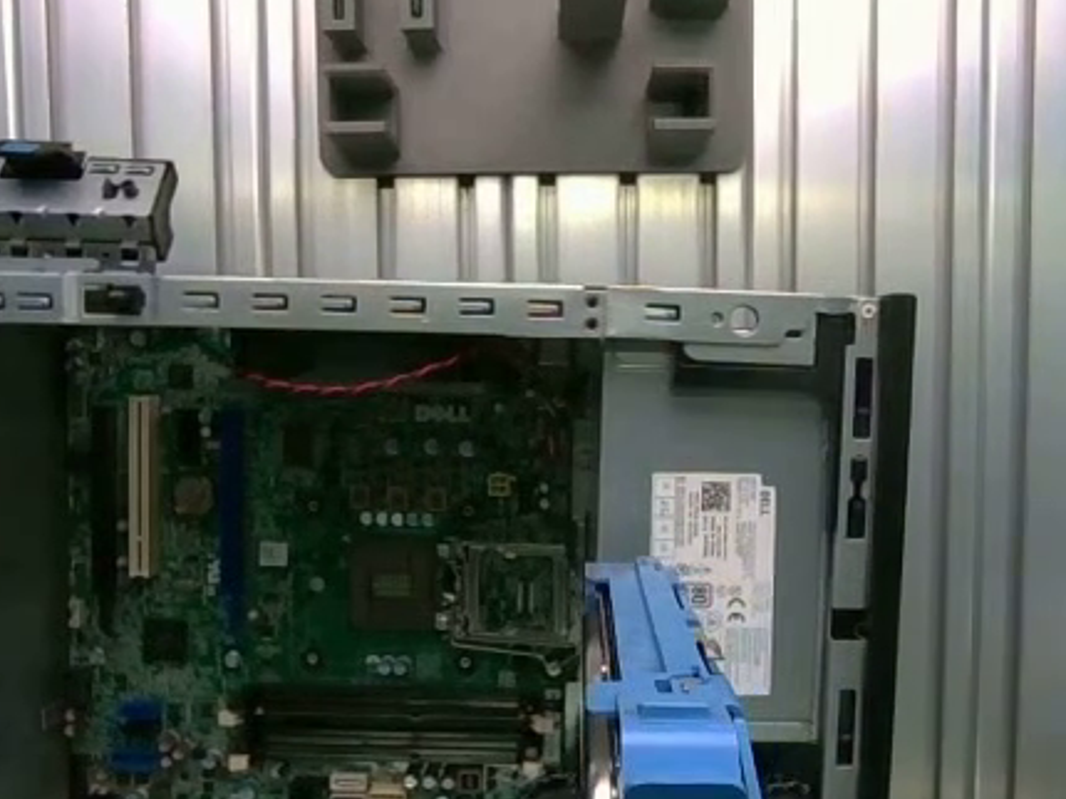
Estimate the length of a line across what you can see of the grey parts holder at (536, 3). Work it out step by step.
Real span ≈ 20.5 cm
Edge pixels: (318, 18), (752, 18)
Span in the image = 752 − 318 = 434 px
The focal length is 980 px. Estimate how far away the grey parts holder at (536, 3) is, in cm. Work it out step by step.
Distance from the camera = focal length × real span / span in the image = 980 × 20.5 / 434 = 46.3 cm
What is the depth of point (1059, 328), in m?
0.493
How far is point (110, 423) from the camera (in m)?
0.462
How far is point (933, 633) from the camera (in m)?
0.503
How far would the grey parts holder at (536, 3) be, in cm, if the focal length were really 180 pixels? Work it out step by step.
Distance from the camera = focal length × real span / span in the image = 180 × 20.5 / 434 = 8.5 cm
